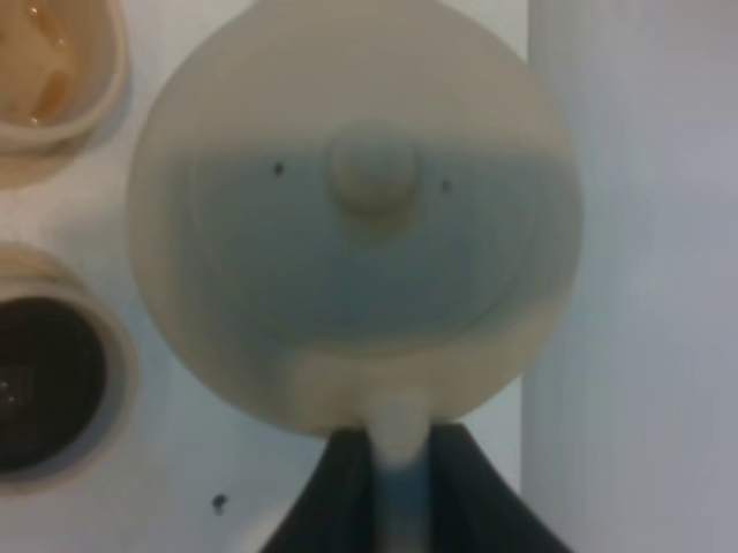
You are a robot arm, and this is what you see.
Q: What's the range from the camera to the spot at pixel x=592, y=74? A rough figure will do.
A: approximately 39cm
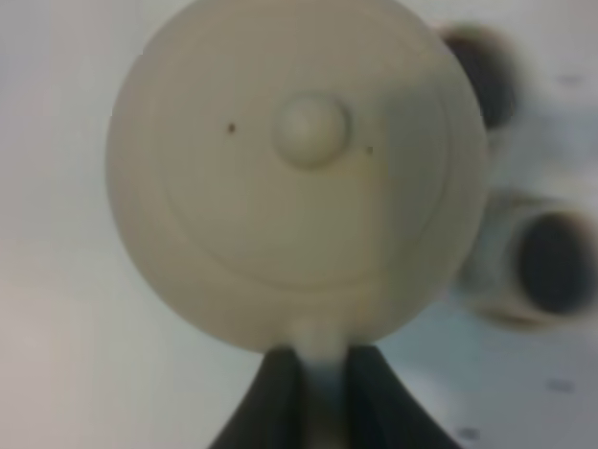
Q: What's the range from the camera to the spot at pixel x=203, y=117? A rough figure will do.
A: approximately 15cm
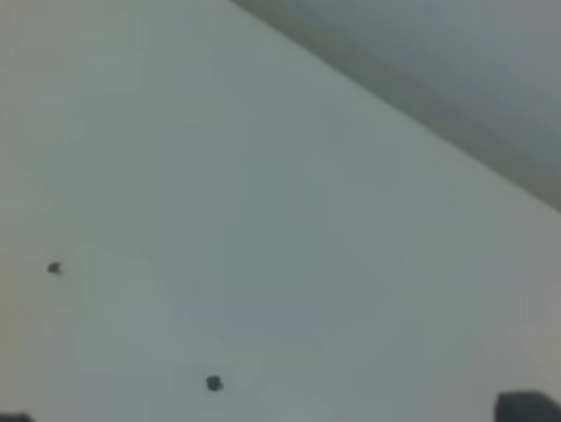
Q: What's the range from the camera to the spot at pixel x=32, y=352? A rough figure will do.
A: approximately 41cm
